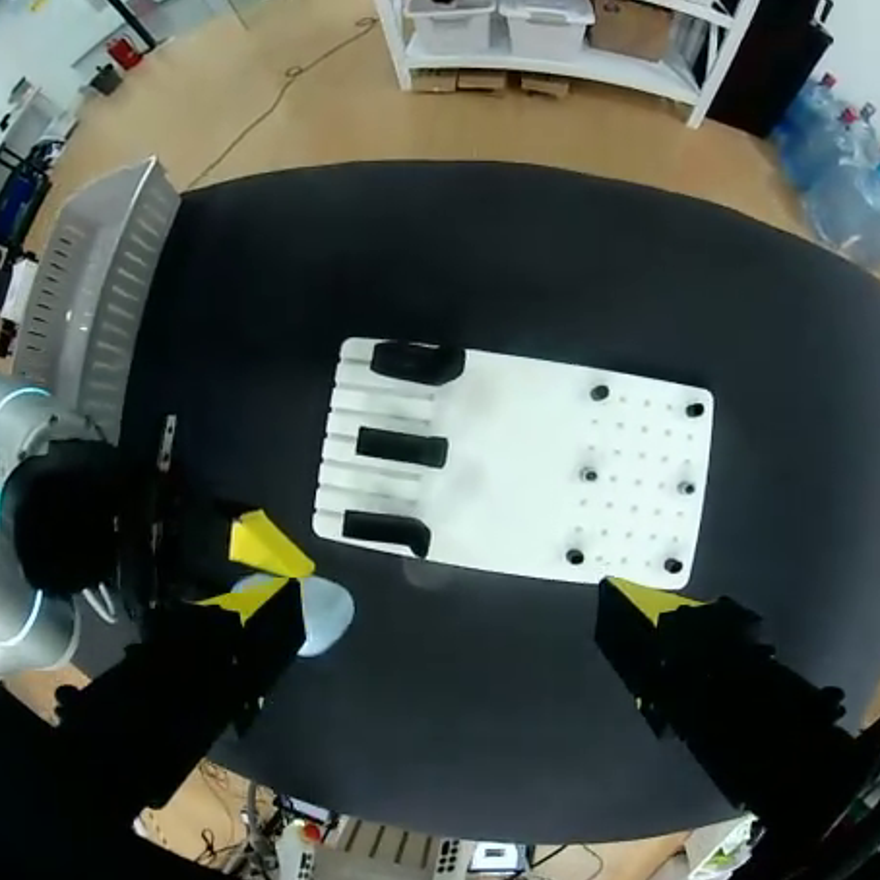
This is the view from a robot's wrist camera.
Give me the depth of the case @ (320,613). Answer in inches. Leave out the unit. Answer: 5.9
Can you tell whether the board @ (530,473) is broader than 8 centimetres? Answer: yes
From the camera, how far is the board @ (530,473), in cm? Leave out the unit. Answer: 28.8
